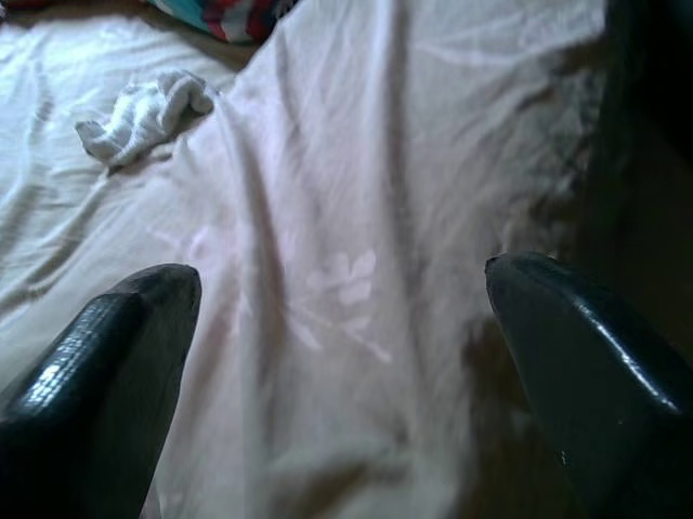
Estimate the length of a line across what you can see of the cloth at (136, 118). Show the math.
Actual size ≈ 17.3 cm
Edge pixels: (87, 151), (198, 79)
Size in pixels = sqrt((198 - 87)^2 + (151 - 79)^2) = 132 px
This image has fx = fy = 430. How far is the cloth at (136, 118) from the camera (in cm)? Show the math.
Distance = focal length * actual size / size in pixels = 430 * 17.3 / 132 = 56.4 cm
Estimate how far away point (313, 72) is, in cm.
39.2
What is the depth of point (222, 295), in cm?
25.7
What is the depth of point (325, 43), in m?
0.417
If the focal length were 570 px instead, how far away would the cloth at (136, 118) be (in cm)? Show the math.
Distance = focal length * actual size / size in pixels = 570 * 17.3 / 132 = 74.7 cm
